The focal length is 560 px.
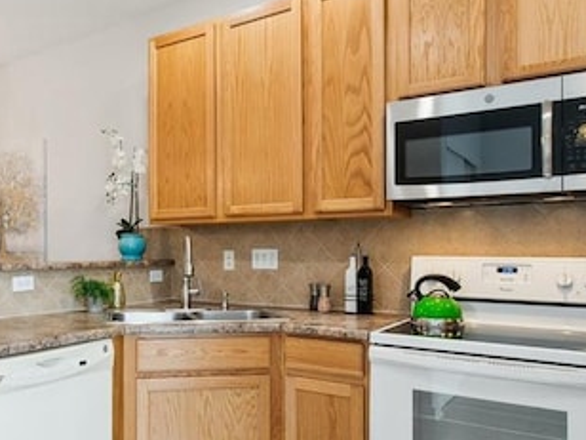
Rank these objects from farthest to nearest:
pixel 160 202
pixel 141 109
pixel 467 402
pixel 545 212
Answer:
pixel 141 109 > pixel 160 202 > pixel 545 212 > pixel 467 402

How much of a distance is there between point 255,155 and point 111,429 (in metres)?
1.41

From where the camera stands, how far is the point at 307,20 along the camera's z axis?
2.67m

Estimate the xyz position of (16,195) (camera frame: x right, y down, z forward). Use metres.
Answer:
(-2.16, -0.20, 4.08)

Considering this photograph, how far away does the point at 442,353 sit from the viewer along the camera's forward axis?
2044 mm

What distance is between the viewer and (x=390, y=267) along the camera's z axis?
274 cm

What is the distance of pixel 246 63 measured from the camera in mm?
2770

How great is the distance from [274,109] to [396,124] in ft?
1.93

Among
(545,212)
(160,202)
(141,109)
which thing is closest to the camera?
(545,212)

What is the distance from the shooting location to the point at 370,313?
272 centimetres

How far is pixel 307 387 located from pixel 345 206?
791mm

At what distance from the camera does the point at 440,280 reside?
2523mm

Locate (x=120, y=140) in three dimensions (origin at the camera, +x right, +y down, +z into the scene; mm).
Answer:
(-1109, -513, 3473)

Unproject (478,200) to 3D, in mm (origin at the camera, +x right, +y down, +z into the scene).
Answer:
(744, -76, 2510)

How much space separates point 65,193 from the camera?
383 centimetres

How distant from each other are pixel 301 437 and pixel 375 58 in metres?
1.62

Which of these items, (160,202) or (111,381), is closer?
(111,381)

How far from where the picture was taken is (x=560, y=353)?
1.88 meters

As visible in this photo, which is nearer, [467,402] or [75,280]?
[467,402]

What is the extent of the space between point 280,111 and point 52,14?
6.00ft

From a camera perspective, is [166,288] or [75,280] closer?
[75,280]

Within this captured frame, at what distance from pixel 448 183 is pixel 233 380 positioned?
117 centimetres

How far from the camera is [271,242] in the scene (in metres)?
3.04
